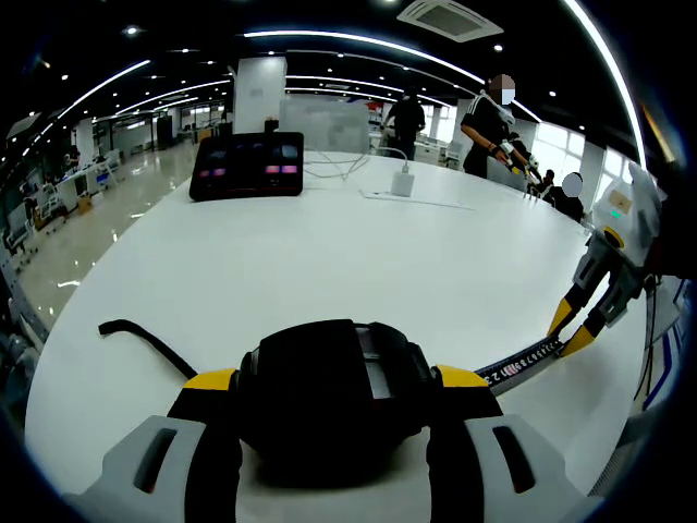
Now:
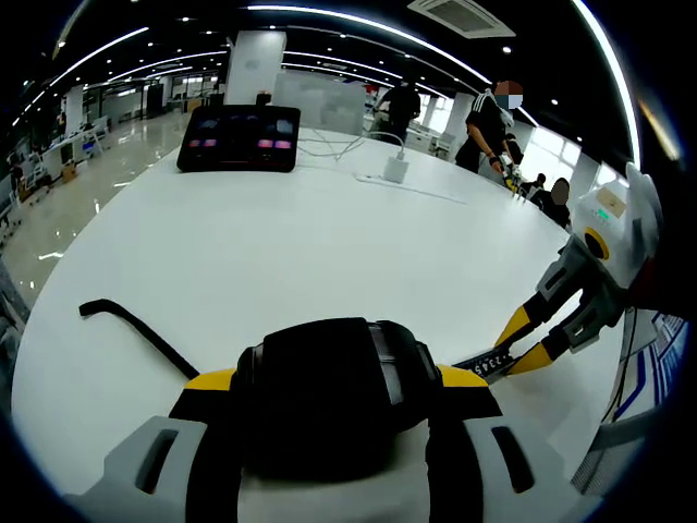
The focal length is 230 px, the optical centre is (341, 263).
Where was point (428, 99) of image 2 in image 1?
[432, 110]
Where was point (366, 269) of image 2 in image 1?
[375, 283]
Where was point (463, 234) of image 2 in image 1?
[474, 241]
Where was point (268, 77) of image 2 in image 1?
[273, 103]
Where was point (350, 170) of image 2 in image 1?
[357, 188]
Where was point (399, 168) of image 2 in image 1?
[405, 181]
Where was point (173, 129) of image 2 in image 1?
[185, 159]
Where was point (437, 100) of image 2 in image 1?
[441, 110]
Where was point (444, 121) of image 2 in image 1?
[451, 130]
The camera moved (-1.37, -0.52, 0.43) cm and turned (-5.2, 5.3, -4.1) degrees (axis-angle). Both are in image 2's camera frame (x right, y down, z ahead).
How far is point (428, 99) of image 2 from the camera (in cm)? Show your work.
Same point in image 1: (432, 110)
Lens distortion: too large to triangulate
Depth by eye ≈ 481.9 cm
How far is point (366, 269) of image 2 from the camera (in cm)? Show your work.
Same point in image 1: (375, 283)
Lens distortion: small
With the camera's turn undone = (375, 283) rotated by (5.2, -5.3, 4.1) degrees = (353, 264)
Parallax in x = 353 − 366 = -13 px
Pixels from centre = 353 − 341 = 12 px
Depth = (focal length × move right − pixels from centre × move ahead) ÷ parallax = (230 × (-1.37) − 12 × 0.43) ÷ (-13) = (-315.1 − 5.16) ÷ (-13) = -320.26 ÷ (-13) = 24.6 cm
